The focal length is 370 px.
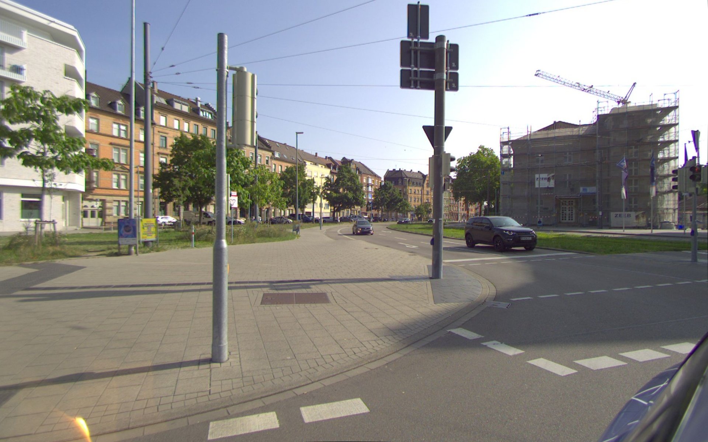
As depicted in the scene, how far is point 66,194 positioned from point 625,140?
6524 centimetres

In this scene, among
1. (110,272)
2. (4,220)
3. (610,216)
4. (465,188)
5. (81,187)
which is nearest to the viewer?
(110,272)

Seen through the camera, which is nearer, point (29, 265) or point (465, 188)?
point (29, 265)

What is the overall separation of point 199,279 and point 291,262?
3.61m

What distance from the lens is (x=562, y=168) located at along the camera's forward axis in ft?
173

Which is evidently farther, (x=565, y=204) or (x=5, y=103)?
(x=565, y=204)

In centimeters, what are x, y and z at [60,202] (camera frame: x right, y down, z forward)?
(-2693, -126, 3409)

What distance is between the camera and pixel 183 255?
12.8 metres

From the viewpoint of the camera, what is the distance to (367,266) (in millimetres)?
11147

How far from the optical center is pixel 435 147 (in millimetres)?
9669

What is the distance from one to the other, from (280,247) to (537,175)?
47.8m

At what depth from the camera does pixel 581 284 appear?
341 inches

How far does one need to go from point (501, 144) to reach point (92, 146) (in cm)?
5842

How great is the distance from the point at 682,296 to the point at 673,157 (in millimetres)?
53621

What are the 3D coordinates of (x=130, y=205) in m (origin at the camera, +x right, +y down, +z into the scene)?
(-7.68, -0.38, 12.86)

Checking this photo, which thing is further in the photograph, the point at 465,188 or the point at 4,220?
the point at 465,188

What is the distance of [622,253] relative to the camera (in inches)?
576

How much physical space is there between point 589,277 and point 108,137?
196 feet

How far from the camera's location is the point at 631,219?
142 feet

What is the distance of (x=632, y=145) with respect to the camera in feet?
157

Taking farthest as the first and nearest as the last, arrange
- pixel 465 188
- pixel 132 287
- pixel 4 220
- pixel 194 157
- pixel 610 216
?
pixel 465 188
pixel 610 216
pixel 4 220
pixel 194 157
pixel 132 287

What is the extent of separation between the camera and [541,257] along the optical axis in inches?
563

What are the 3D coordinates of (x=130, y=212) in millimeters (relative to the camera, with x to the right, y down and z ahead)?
(-7718, -142, 12900)
